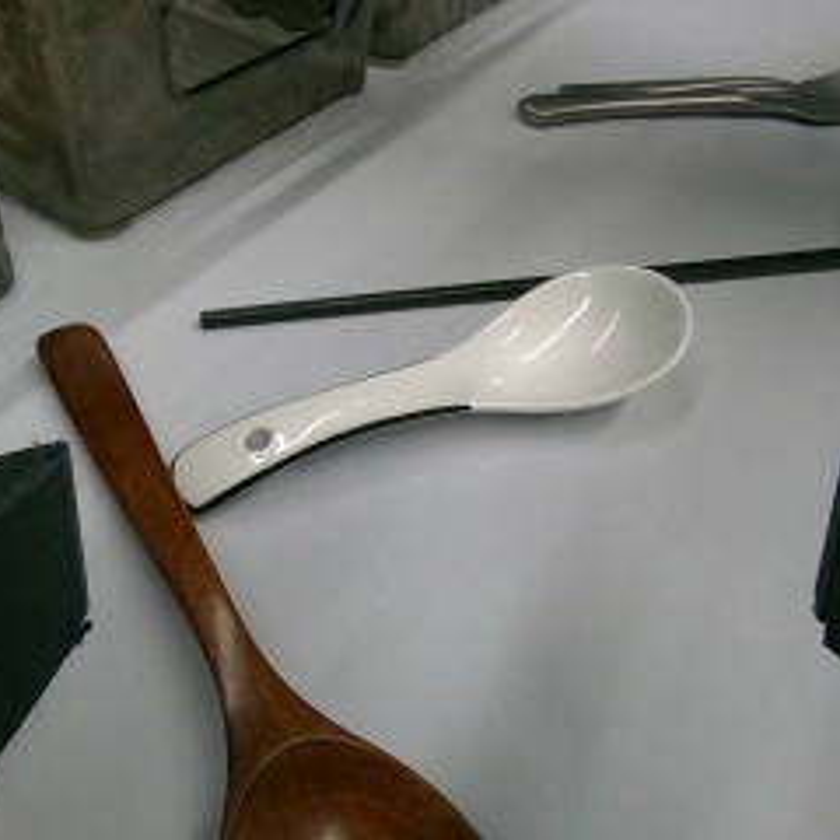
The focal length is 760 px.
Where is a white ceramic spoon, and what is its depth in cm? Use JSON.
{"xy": [516, 351], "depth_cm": 19.5}
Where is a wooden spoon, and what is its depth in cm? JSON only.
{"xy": [218, 614], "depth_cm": 13.6}
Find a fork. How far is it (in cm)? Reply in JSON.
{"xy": [838, 78], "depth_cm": 36.6}
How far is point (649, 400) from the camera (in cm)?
20.3
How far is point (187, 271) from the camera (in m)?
0.218
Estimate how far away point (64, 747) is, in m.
0.128
